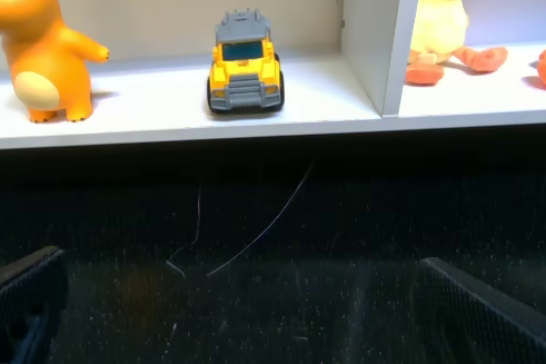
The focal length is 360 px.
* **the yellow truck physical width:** 0.05 meters.
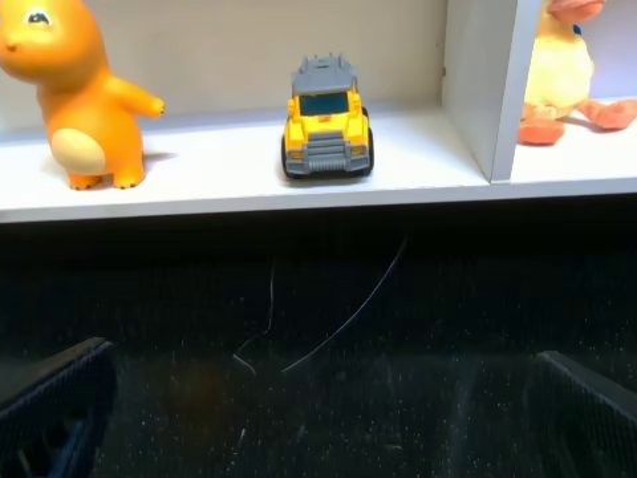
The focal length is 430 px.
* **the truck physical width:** 0.05 meters.
